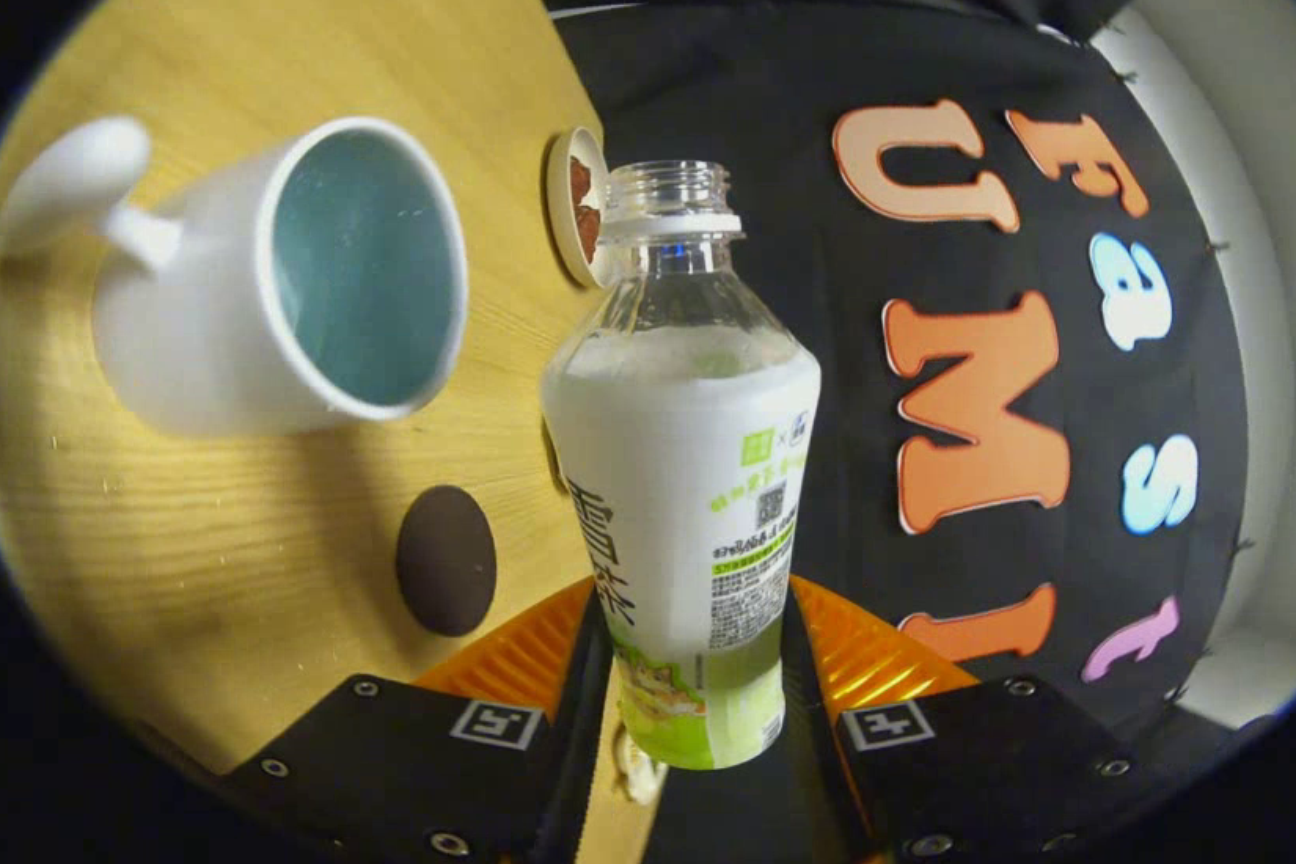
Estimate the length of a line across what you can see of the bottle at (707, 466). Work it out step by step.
Actual size ~ 4.8 cm
Edge pixels: (555, 450), (802, 477)
Size in the image = sqrt((802 - 555)**2 + (477 - 450)**2) = 248 px
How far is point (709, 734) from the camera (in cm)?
11.5
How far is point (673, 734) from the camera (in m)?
0.117
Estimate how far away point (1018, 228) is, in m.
0.583
